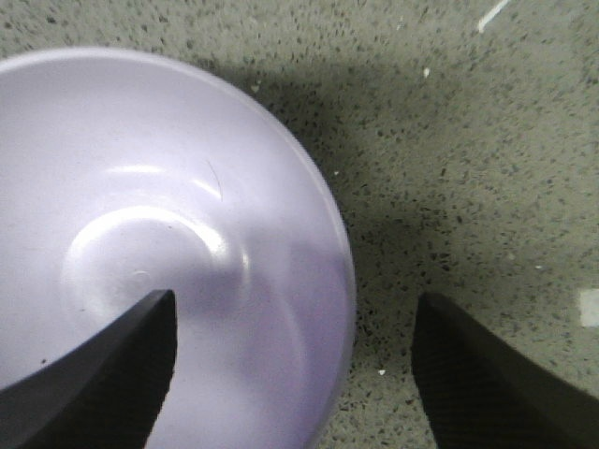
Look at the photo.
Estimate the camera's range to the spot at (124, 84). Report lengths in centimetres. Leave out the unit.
13.5

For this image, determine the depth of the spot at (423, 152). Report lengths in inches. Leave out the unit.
7.7

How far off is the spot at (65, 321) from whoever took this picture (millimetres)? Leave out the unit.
157

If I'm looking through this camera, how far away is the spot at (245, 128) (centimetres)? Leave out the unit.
13.7

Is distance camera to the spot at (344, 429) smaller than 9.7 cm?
nope

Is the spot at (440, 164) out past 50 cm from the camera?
nope

